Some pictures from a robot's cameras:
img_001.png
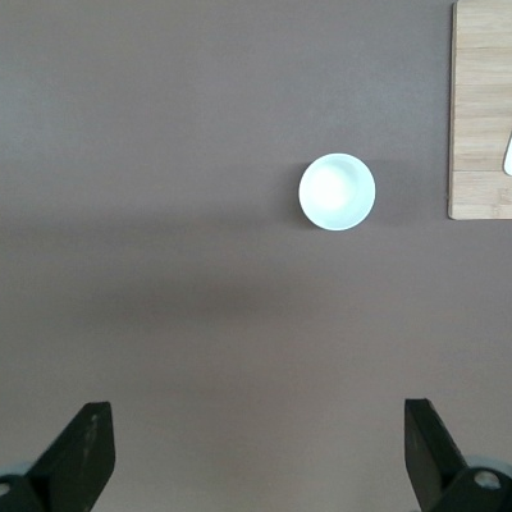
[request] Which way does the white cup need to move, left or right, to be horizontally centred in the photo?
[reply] left
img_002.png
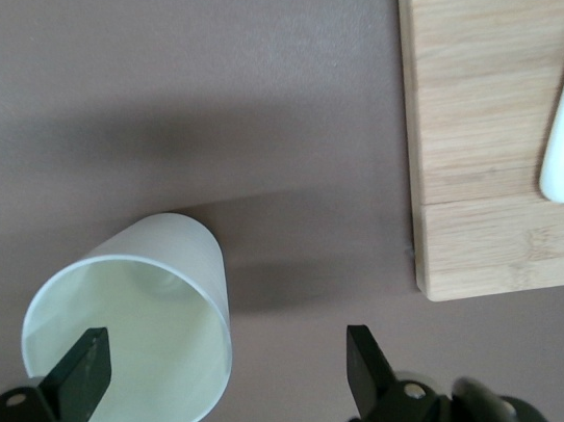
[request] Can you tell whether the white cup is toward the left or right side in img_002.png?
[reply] left
